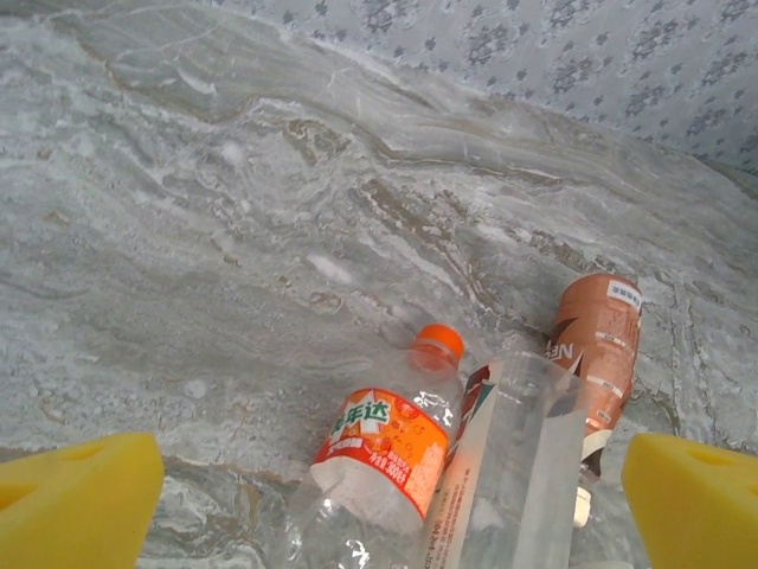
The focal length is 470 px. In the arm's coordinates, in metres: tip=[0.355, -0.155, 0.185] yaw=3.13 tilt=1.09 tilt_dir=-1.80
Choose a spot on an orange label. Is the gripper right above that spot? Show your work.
Orange label: pixel (383, 432)
Where the gripper would land: (256, 538)
Gap right in the image ≈ 0.044 m
Gap up in the image ≈ 0.042 m
Image right, in the arm's axes = (cos(yaw), sin(yaw)) = (cos(3.13), sin(3.13)) = (-1.000, 0.012)
Image up, in the arm's axes = (-sin(yaw), cos(yaw)) = (-0.012, -1.000)
Move = gap right · image right + gap up · image up = 0.044 · (-1.000, 0.012) + 0.042 · (-0.012, -1.000) = (-0.045, -0.041) m
Goal = tip + move = (0.355, -0.155) + (-0.045, -0.041) = (0.310, -0.196) m
Length of the move = √((-0.045)² + (-0.041)²) = 0.061 m
Lined up (within 0.02 m)? 0.061 ≥ 0.02, so no
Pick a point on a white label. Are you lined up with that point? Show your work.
White label: pixel (620, 291)
Where the gripper would land: (256, 538)
Gap right in the image ≈ 0.209 m
Gap up in the image ≈ 0.152 m
Image right, in the arm's axes = (cos(yaw), sin(yaw)) = (cos(3.13), sin(3.13)) = (-1.000, 0.012)
Image up, in the arm's axes = (-sin(yaw), cos(yaw)) = (-0.012, -1.000)
Move = gap right · image right + gap up · image up = 0.209 · (-1.000, 0.012) + 0.152 · (-0.012, -1.000) = (-0.211, -0.149) m
Goal = tip + move = (0.355, -0.155) + (-0.211, -0.149) = (0.144, -0.304) m
Length of the move = √((-0.211)² + (-0.149)²) = 0.258 m
Lined up (within 0.02 m)? 0.258 ≥ 0.02, so no
